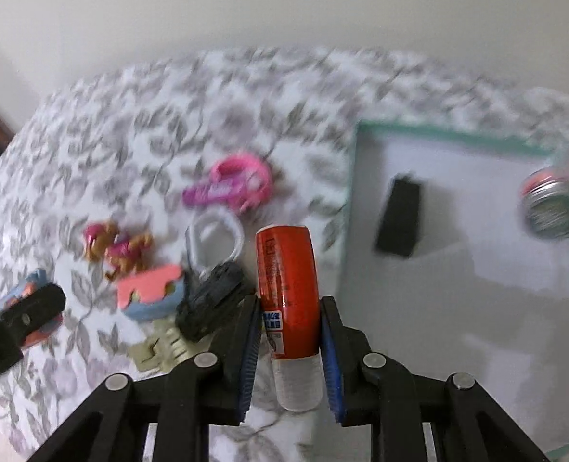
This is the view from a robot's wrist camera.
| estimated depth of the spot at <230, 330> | 10.0 cm |
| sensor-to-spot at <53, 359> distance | 23.1 cm |
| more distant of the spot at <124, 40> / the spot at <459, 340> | the spot at <124, 40> |
